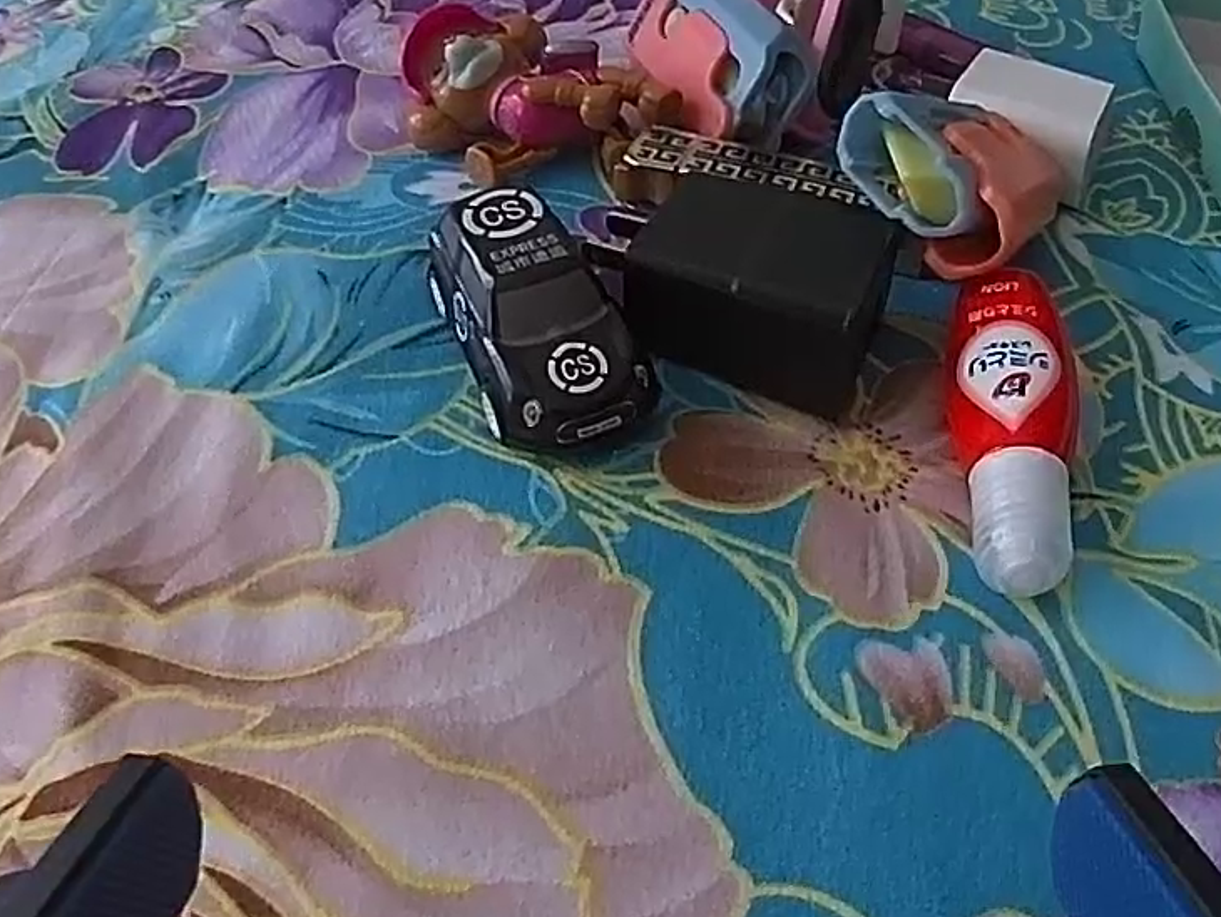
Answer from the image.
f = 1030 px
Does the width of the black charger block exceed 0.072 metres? Nope.
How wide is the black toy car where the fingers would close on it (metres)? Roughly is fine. Probably around 0.03 metres.
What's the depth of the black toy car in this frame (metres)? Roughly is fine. Roughly 0.20 metres.
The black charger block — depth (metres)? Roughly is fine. 0.20 metres.
